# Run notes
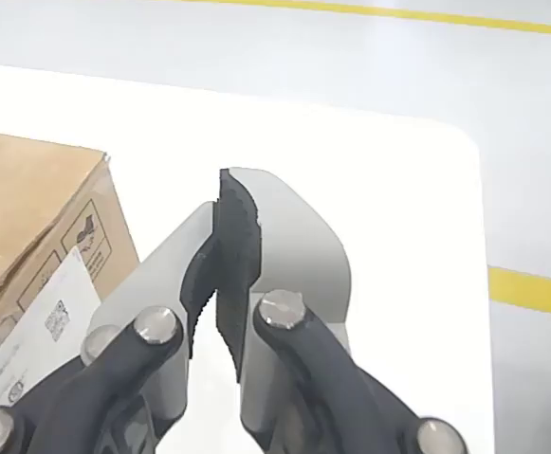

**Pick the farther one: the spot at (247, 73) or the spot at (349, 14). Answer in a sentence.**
Seen from the camera, of the spot at (247, 73) and the spot at (349, 14) the further one is the spot at (349, 14).

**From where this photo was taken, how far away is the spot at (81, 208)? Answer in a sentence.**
Judging by eye, the spot at (81, 208) is 0.8 feet from the camera.

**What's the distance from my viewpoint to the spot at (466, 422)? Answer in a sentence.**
The camera is separated from the spot at (466, 422) by 1.1 feet.

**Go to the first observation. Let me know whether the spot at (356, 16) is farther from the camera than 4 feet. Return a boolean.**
True

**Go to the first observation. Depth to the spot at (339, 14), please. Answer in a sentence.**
The camera is separated from the spot at (339, 14) by 6.9 feet.

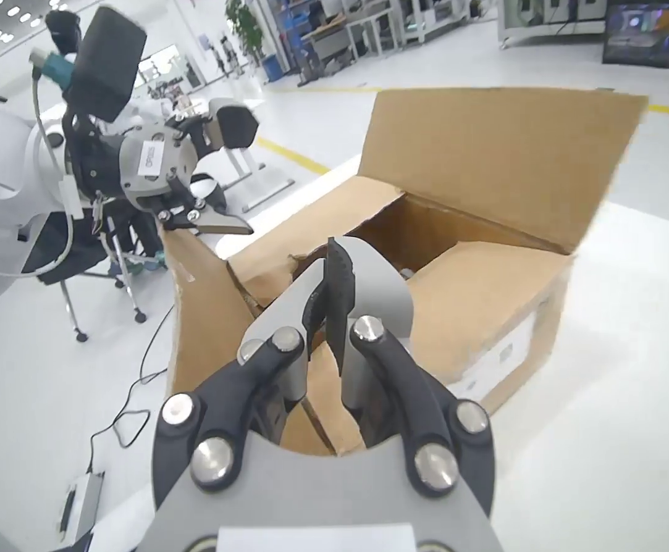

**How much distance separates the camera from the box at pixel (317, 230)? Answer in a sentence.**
Along the camera's viewing axis, the box at pixel (317, 230) is 1.2 feet out.

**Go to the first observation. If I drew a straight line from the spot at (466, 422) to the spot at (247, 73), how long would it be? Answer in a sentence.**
The actual distance between the spot at (466, 422) and the spot at (247, 73) is close to 5.3 feet.

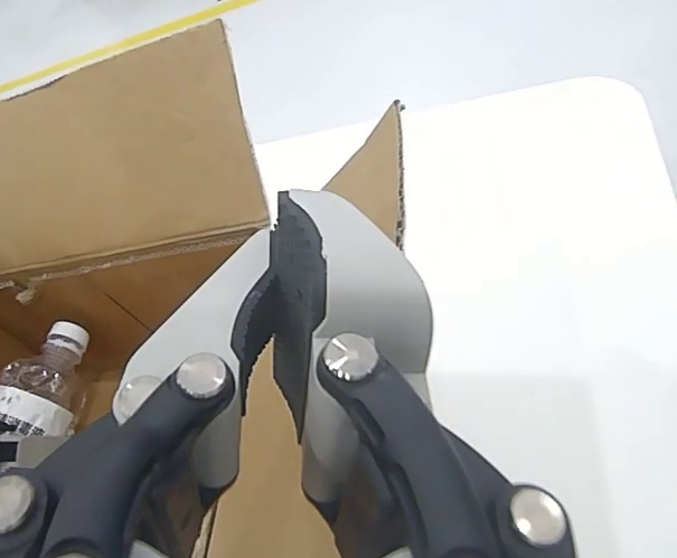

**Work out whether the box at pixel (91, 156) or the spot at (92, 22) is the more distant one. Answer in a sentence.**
Of the box at pixel (91, 156) and the spot at (92, 22), the more distant from the viewpoint is the spot at (92, 22).

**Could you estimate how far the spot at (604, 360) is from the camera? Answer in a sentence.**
From the lens, the spot at (604, 360) is about 1.2 feet away.

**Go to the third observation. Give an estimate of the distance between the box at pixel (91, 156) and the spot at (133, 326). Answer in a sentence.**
The actual distance between the box at pixel (91, 156) and the spot at (133, 326) is close to 0.5 feet.

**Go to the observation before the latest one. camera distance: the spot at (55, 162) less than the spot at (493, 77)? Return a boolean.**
True

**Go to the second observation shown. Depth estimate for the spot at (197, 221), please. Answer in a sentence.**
The estimated depth of the spot at (197, 221) from the camera is 0.8 feet.

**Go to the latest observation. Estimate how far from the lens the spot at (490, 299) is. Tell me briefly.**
The depth of the spot at (490, 299) is 1.4 feet.

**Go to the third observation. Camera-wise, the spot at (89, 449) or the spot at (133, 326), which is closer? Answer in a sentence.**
Comparing how far the spot at (89, 449) and the spot at (133, 326) are from the camera, the nearer is the spot at (89, 449).

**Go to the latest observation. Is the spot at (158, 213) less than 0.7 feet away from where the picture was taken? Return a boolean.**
False

